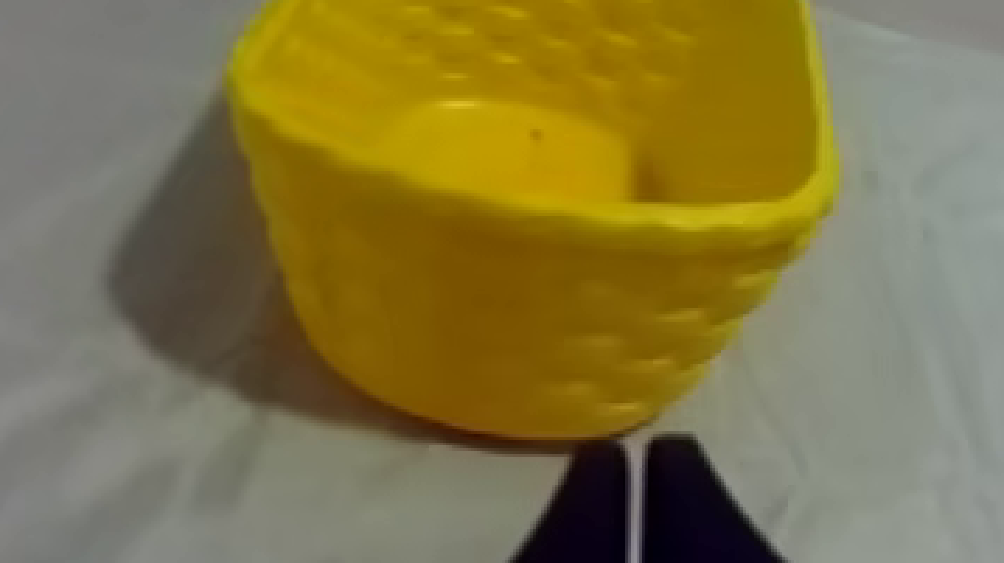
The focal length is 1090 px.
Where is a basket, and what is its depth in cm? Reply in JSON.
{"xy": [525, 82], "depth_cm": 51.0}
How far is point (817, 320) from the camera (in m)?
0.454
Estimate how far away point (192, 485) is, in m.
0.319
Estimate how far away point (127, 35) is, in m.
0.505
